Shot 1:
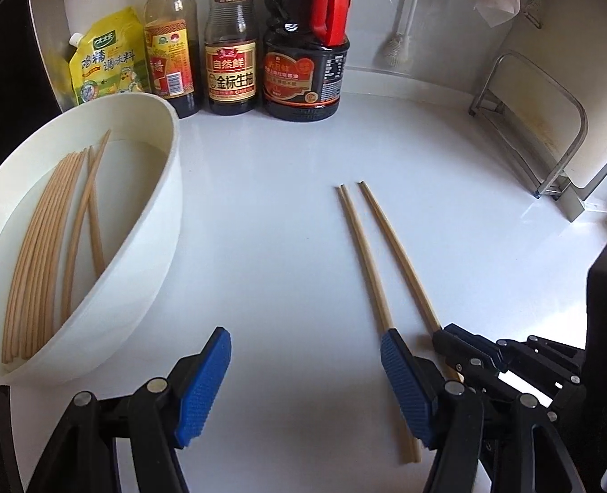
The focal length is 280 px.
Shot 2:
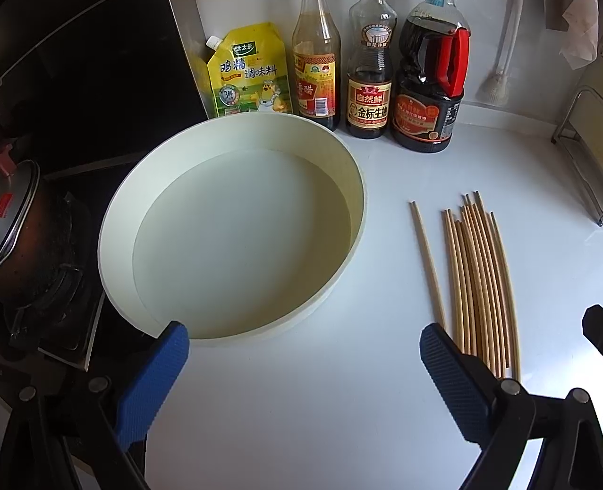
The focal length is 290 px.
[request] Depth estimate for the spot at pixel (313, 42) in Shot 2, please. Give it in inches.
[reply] about 12.0 inches
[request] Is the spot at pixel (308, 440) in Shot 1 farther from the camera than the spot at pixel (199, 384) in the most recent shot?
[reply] no
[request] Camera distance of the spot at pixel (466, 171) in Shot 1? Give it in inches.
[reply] about 11.9 inches
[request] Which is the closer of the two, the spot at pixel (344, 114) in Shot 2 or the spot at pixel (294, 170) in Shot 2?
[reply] the spot at pixel (294, 170) in Shot 2
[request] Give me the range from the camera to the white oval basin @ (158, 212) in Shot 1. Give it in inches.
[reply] about 5.3 inches
